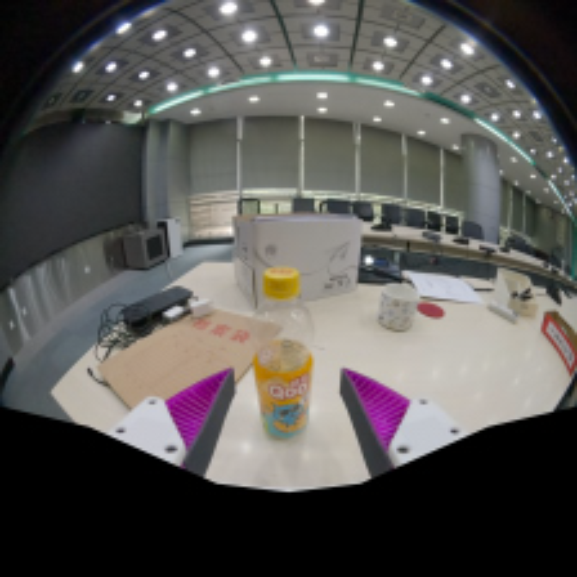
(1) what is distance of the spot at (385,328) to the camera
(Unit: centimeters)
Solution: 48.3 centimeters.
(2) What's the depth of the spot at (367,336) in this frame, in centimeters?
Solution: Maybe 45.8 centimeters.
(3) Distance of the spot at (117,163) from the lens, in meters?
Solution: Roughly 2.495 meters from the viewpoint.
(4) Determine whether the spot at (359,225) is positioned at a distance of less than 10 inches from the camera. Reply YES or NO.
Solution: NO.
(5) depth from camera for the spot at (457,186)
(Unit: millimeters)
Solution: It's 4790 millimeters away.
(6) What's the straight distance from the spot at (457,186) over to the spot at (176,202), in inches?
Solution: approx 299.8 inches
